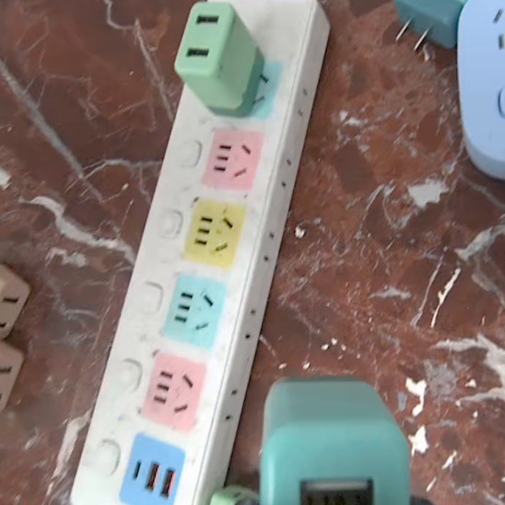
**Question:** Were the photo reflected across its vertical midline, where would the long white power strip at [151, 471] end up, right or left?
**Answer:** Right.

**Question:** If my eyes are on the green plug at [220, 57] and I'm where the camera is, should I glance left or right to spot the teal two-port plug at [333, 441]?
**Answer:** Right.

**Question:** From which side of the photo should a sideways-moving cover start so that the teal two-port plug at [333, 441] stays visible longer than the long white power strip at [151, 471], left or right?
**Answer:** Left.

